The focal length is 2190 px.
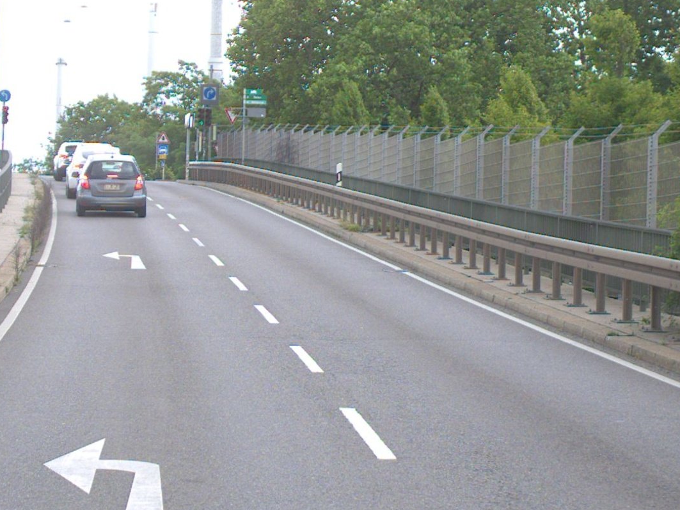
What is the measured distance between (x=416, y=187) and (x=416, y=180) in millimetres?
1688

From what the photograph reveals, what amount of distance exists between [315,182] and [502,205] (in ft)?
81.1

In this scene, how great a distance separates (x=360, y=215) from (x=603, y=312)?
2251 cm

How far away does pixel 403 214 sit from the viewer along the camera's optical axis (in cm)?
4587

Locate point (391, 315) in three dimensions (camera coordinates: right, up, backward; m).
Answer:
(0.63, -0.73, -26.74)

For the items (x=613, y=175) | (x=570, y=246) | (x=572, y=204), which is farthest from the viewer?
(x=572, y=204)

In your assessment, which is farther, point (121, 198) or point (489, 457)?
point (121, 198)

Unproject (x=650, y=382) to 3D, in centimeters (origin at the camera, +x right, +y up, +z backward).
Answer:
(269, -110, -1912)

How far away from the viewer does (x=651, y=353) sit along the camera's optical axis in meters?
21.5

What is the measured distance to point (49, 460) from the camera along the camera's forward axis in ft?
42.6

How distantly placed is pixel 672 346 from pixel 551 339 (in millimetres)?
2478

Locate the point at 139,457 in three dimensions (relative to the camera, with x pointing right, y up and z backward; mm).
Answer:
(-1199, -1207, -13085)

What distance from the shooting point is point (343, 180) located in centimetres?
6200

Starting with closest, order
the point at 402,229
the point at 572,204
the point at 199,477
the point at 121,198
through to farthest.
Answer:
the point at 199,477 < the point at 572,204 < the point at 402,229 < the point at 121,198

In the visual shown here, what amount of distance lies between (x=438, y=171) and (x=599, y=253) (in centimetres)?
2077

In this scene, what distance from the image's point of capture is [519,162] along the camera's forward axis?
38097 millimetres

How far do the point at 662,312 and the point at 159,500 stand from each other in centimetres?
1595

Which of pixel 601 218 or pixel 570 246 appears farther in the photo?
pixel 601 218

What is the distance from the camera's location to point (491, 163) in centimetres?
4075

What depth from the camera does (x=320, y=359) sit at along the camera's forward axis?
20.6 meters

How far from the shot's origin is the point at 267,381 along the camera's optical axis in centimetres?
1825

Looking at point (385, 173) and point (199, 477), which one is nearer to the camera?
point (199, 477)

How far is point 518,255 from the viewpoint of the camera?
3642cm
